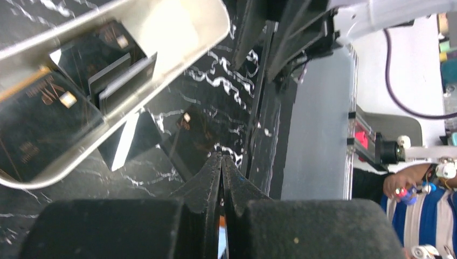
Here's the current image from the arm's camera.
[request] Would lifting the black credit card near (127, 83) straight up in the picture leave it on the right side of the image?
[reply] no
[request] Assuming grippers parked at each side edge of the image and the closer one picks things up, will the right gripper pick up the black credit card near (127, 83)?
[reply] no
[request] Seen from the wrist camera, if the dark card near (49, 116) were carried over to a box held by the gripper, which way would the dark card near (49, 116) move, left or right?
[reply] right
